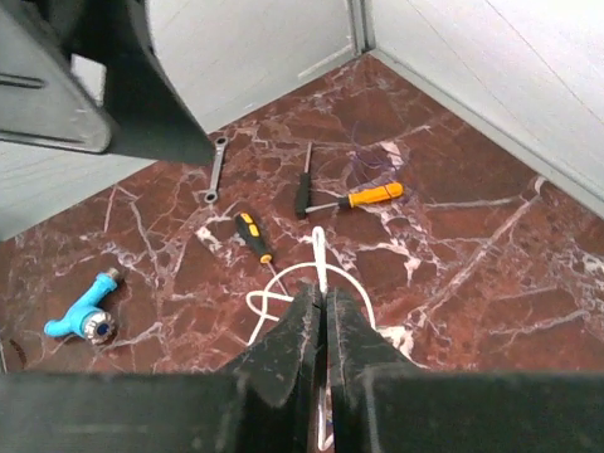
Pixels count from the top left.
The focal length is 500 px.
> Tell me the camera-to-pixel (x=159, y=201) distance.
Depth: 29.3 in.
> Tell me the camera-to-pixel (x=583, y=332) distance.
Depth: 19.3 in.
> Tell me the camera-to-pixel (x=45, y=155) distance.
Depth: 30.3 in.
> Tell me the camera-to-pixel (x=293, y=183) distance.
Depth: 28.0 in.
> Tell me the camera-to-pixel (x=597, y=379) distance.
Depth: 1.3 in.
